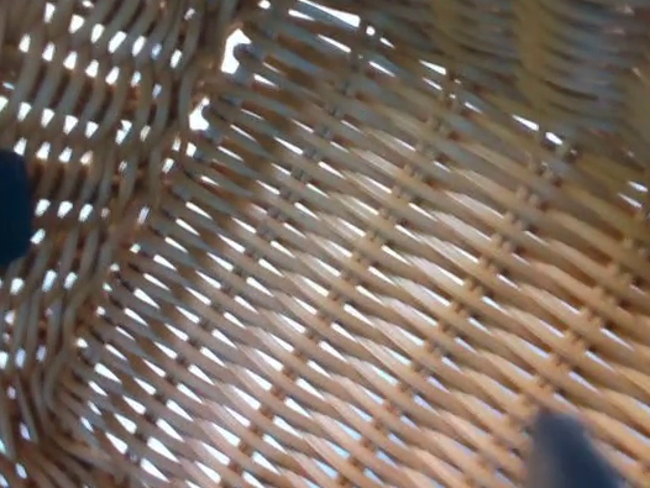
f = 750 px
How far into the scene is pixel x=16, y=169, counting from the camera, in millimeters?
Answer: 164 millimeters
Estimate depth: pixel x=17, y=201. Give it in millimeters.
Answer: 167 millimeters
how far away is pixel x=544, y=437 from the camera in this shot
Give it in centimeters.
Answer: 10.9 centimeters
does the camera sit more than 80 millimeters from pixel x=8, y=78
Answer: yes
